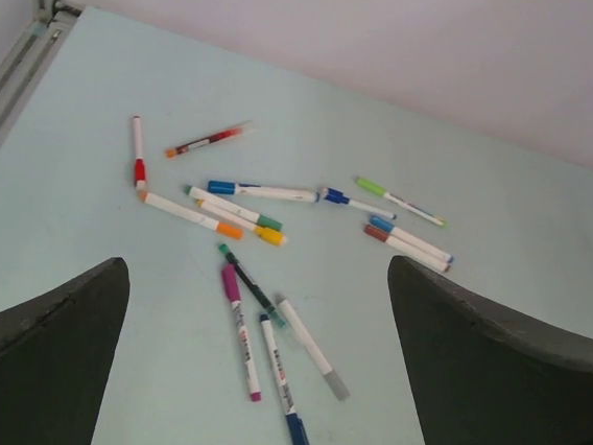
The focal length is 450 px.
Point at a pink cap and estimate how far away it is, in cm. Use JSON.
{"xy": [229, 274], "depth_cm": 48.3}
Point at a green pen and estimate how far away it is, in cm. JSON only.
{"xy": [366, 185], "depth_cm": 62.4}
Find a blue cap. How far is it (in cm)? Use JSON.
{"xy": [222, 188], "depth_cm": 53.8}
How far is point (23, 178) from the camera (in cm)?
47.9
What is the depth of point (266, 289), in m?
0.496
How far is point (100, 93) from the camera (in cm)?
57.6
